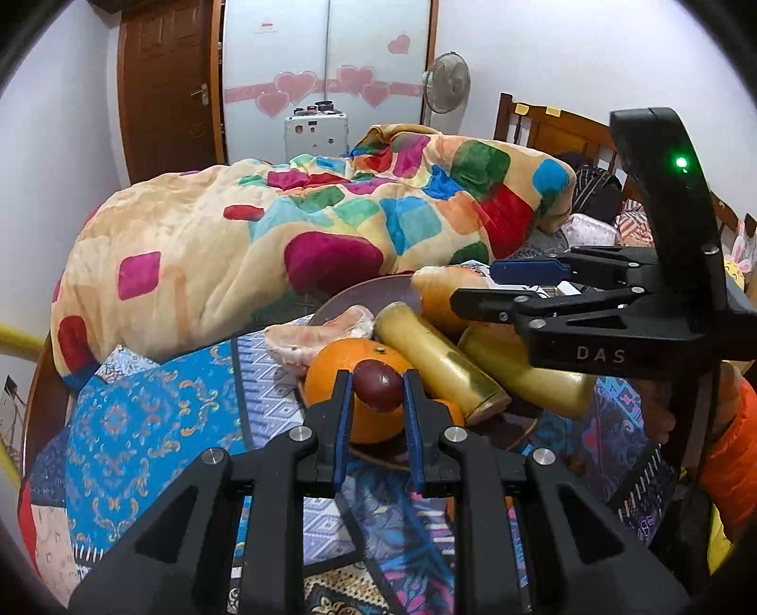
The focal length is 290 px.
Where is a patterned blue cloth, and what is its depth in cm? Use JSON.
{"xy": [156, 417], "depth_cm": 17.1}
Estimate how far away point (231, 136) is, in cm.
145.3
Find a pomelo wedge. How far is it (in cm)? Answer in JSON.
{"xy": [314, 338], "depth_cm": 20.1}
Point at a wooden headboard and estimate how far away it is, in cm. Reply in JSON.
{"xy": [553, 126], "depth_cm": 103.5}
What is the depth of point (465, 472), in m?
0.063
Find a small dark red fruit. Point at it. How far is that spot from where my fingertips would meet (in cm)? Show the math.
Where the fingertips would meet: at (379, 381), depth: about 13.1 cm
Small dark red fruit: at (378, 384), depth: about 11.2 cm
Ahead = object depth - fingertip depth = 11.2 - 13.1 = -1.9 cm
Right of the fingertips: about 0.0 cm
Down from the fingertips: about -0.4 cm
Straight-line distance = sqrt(ahead^2 + right^2 + down^2) = sqrt((-1.9)^2 + 0.0^2 + (-0.4)^2) = 1.9 cm
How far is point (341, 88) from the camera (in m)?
1.535
